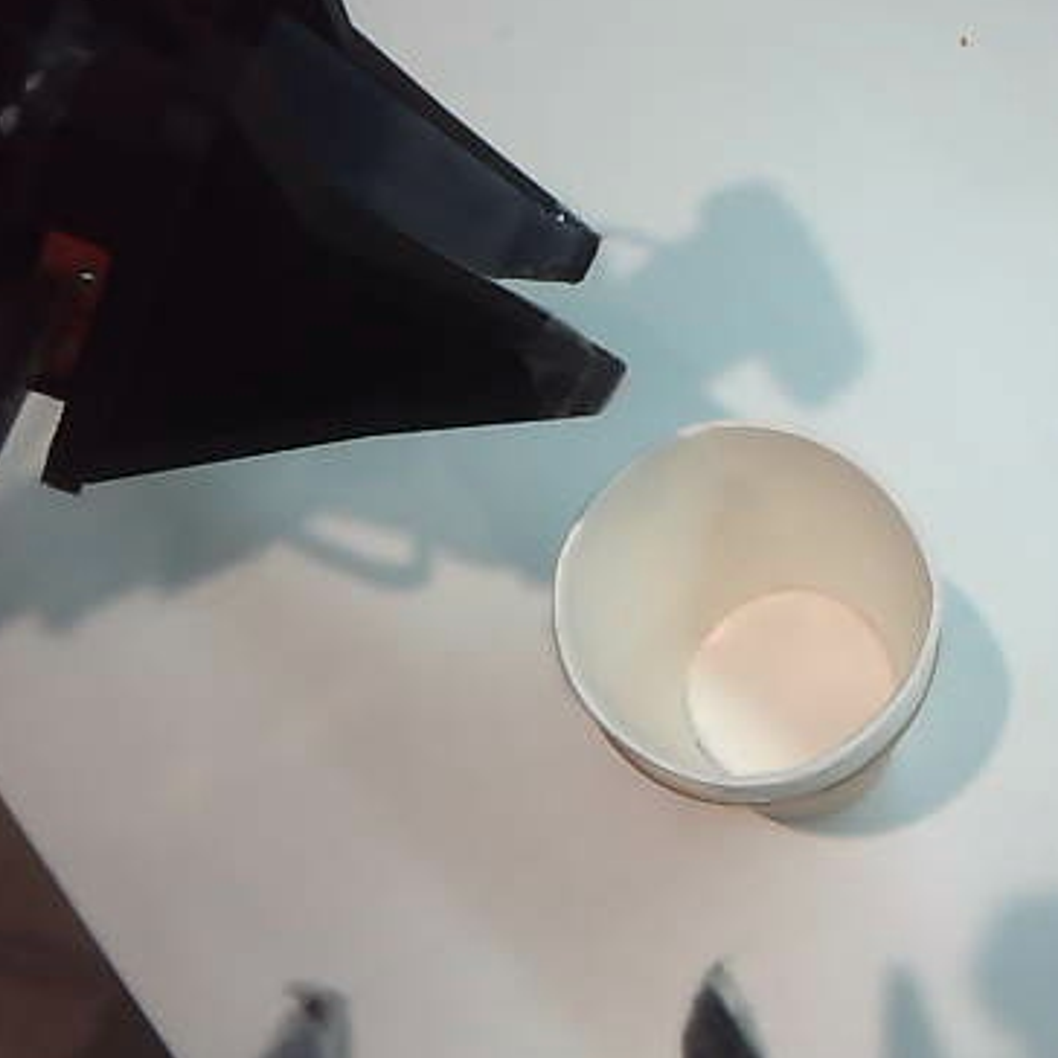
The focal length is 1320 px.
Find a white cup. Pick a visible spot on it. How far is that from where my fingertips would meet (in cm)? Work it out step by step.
Where the fingertips would meet: at (524, 998), depth ≈ 9.6 cm
White cup: at (742, 582), depth ≈ 36.0 cm
Ahead = object depth − fingertip depth = 36.0 − 9.6 = 26.4 cm
Right of the fingertips ≈ 3.5 cm
Down from the fingertips ≈ -1.0 cm
Total distance = √(ahead² + right² + down²) = √(26.4² + 3.5² + (-1.0)²) = 26.6 cm
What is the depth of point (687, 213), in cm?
43.3
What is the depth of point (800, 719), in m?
0.355
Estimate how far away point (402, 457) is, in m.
0.418
